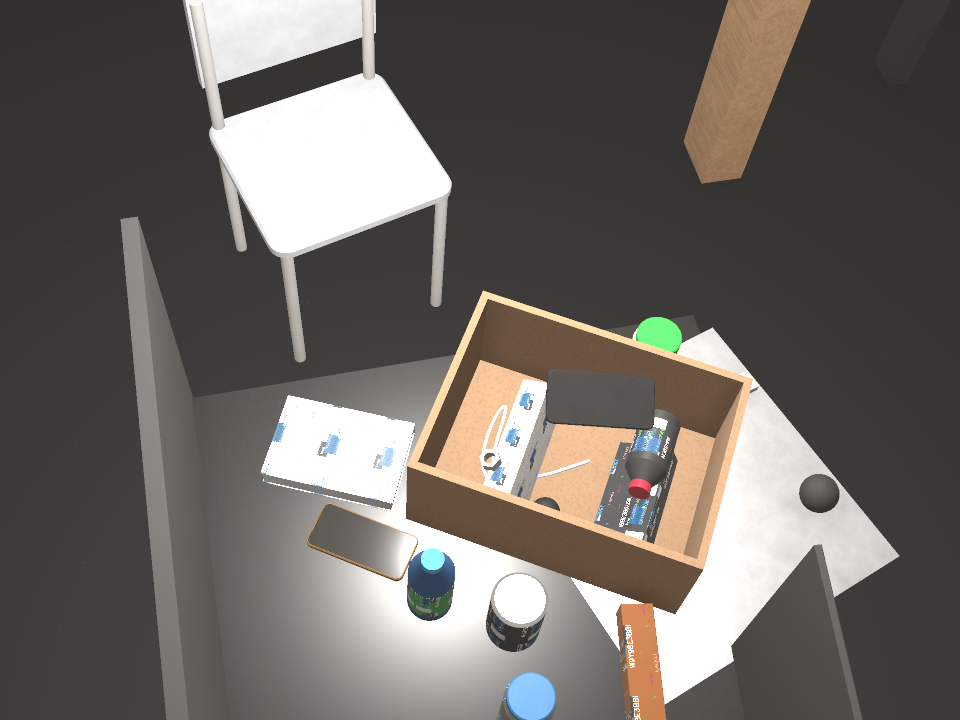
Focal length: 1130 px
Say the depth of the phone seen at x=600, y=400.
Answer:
It's 5.2 feet away.
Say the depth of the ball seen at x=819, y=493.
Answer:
It's 5.3 feet away.
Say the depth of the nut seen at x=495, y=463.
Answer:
It's 5.1 feet away.
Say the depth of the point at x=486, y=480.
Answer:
It's 5.1 feet away.
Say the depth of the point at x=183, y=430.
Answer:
It's 4.9 feet away.
